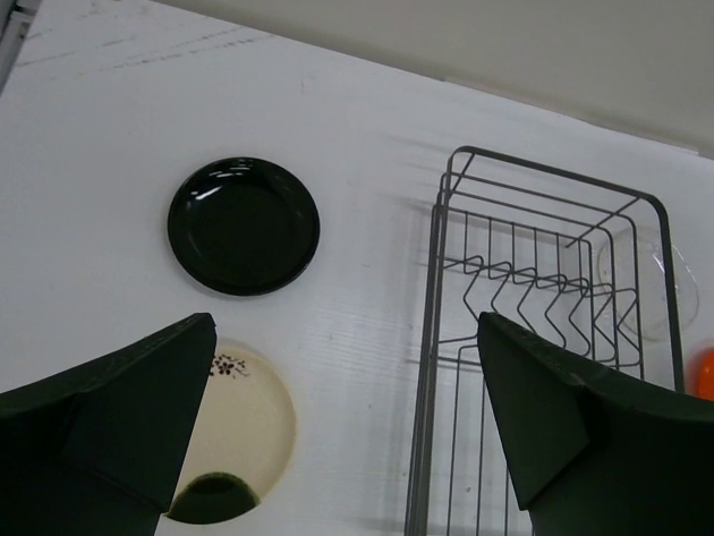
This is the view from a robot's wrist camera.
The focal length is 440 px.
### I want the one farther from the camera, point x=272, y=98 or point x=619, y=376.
point x=272, y=98

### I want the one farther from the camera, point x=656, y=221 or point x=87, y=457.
point x=656, y=221

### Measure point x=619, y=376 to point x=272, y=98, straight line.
0.506 meters

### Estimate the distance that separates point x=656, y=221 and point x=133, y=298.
0.661 meters

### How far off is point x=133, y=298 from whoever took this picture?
0.422 meters

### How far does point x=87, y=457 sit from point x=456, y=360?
0.430 meters

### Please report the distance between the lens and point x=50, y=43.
0.474 meters

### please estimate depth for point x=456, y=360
0.476 meters

